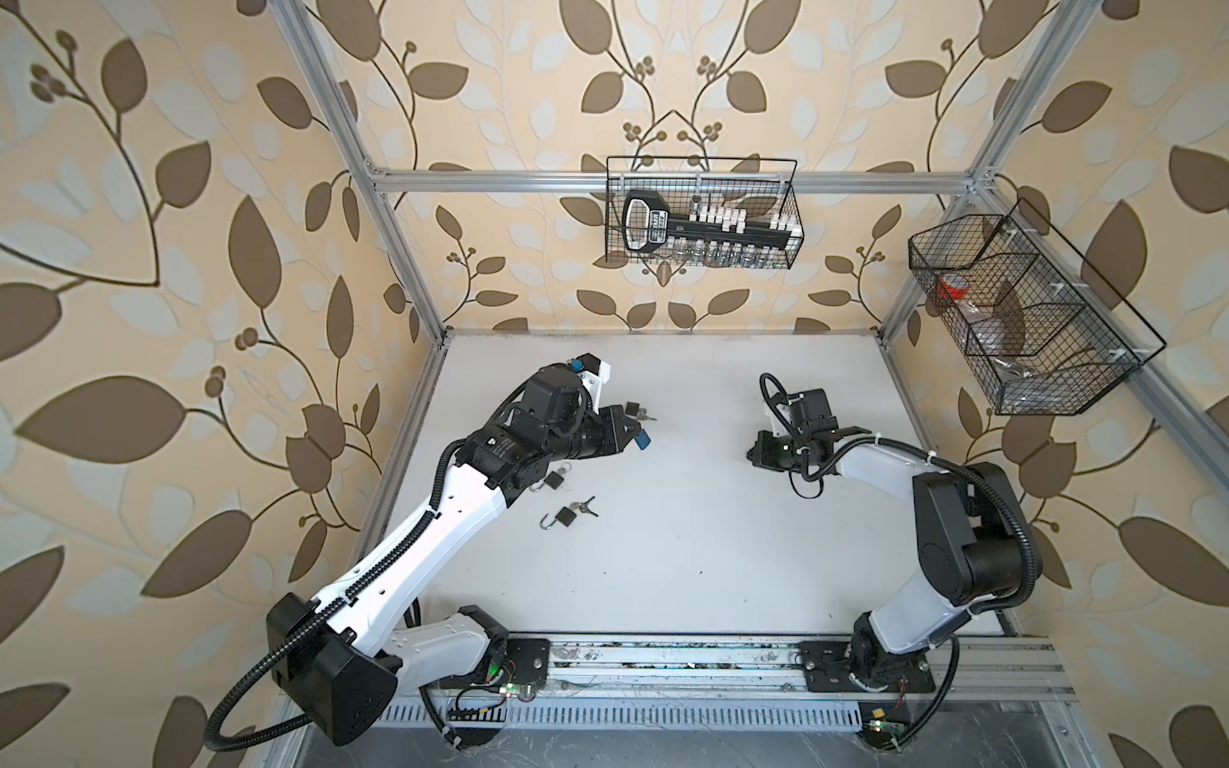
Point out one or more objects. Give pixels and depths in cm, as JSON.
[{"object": "black padlock front keys", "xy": [566, 516], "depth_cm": 91.5}, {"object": "back wire basket", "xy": [661, 212], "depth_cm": 84.0}, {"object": "clear plastic bag", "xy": [1023, 389], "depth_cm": 64.8}, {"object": "red capped item", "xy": [951, 285], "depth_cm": 89.2}, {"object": "black socket set holder", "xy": [649, 223], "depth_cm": 85.8}, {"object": "side wire basket", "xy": [1036, 348], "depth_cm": 75.9}]
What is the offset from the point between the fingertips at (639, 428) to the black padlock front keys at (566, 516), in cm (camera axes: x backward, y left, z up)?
-18.0, 13.9, -18.9
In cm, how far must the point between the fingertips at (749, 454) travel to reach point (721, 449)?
5.8
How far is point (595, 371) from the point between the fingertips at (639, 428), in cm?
12.2
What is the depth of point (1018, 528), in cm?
43.5
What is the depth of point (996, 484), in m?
0.495
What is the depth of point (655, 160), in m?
0.922
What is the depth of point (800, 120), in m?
0.864
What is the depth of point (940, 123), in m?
0.867
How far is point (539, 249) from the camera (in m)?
1.074
